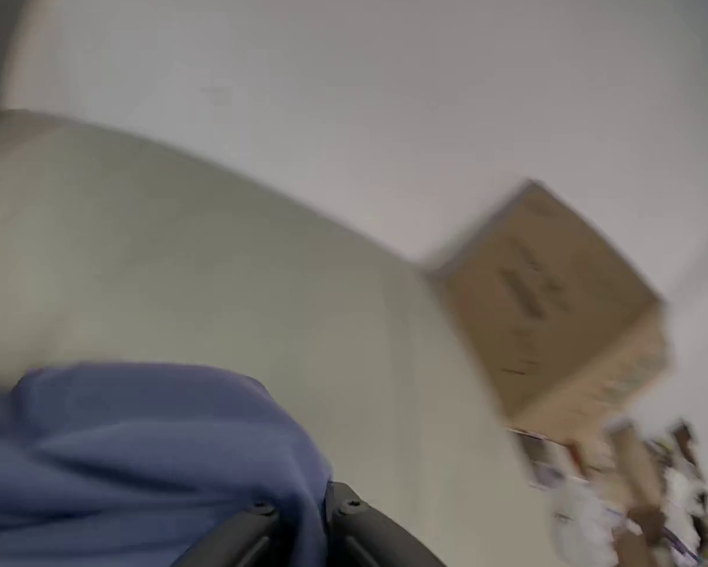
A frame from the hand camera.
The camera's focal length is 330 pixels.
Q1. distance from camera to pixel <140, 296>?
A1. 361 mm

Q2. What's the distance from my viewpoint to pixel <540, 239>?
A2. 881 mm

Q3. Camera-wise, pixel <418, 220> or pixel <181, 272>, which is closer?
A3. pixel <181, 272>

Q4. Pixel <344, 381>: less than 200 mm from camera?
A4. nope

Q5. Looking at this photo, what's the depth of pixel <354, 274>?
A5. 797 mm

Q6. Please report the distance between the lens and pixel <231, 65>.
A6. 656 mm

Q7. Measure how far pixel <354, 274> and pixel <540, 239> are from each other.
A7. 555 mm

